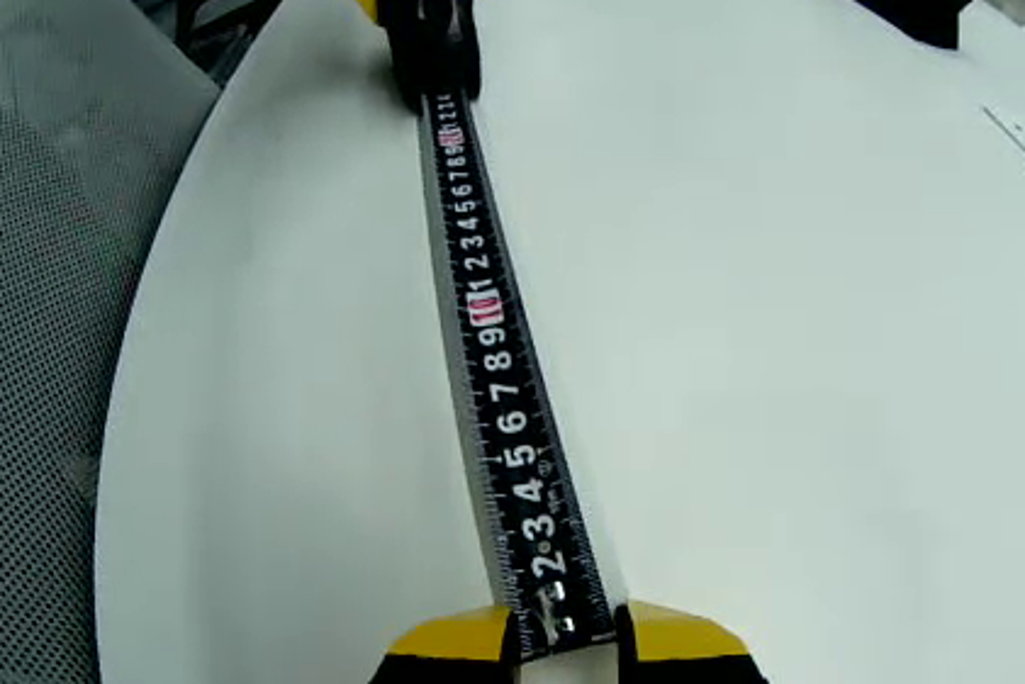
Let me know the depth of the black tape measure.
(A) 121 millimetres
(B) 83 millimetres
(A)
how wide is the black tape measure, more than 50 millimetres?
(A) No
(B) Yes
(A)
